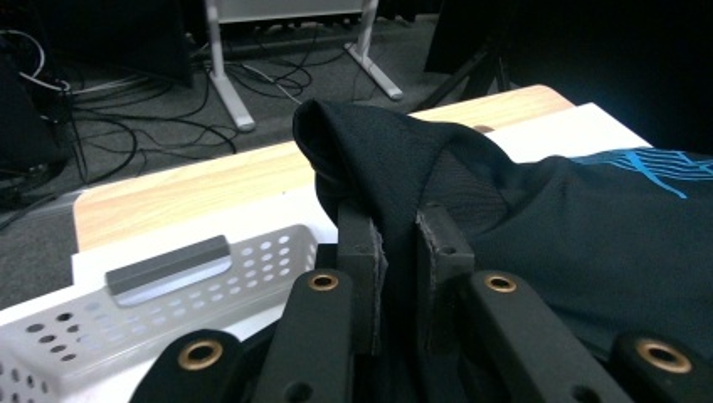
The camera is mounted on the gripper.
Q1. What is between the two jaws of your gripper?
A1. Dark fabric.

Q2. The spot at pixel [508, 44] is how far from the camera in metres? Answer in a sentence.
A2. The spot at pixel [508, 44] sits about 1.56 m away.

Q3. Give the depth of the perforated white basket seen at [101, 334] relative to the camera. Report lengths in metres. Answer in a sentence.
A3. The perforated white basket seen at [101, 334] sits about 0.25 m away.

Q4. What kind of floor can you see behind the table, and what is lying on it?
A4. It is a grey, carpet-like floor with tangled cables lying on it.

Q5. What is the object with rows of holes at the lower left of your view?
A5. It is a white plastic basket with a grey handle.

